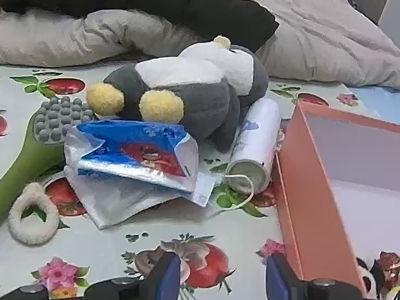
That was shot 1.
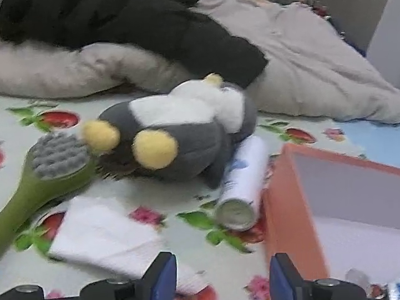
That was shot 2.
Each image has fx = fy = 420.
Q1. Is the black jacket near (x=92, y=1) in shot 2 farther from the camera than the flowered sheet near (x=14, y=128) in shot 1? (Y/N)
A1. Y.

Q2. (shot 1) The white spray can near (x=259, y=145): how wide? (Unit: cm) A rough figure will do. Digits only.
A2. 6

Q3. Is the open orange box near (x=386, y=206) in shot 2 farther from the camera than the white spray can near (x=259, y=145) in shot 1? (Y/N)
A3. Y.

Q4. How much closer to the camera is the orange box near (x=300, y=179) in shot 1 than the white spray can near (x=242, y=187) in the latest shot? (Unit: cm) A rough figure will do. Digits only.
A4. 9

